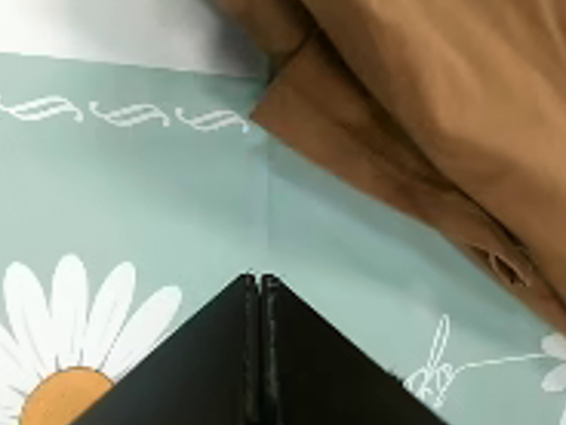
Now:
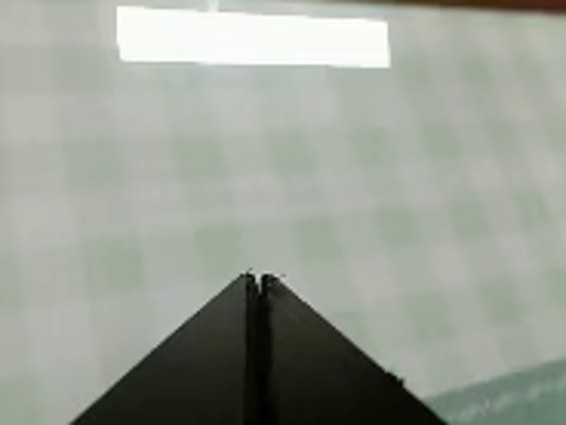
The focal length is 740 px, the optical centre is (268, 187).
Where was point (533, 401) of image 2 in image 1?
out of view
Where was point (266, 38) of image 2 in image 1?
out of view
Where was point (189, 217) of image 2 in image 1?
out of view
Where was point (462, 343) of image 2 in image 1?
out of view
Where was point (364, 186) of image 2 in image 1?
out of view
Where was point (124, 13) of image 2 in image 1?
out of view
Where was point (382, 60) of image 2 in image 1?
out of view
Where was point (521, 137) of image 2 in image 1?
out of view
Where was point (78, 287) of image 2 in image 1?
out of view
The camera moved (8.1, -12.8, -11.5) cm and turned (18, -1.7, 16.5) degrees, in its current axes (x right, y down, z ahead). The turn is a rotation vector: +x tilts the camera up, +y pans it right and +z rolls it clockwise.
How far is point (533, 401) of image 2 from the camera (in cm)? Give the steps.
In image 1: out of view, so can't triangulate
Estimated depth: about 56.4 cm
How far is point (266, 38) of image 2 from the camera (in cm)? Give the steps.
In image 1: out of view, so can't triangulate
Estimated depth: about 60.6 cm
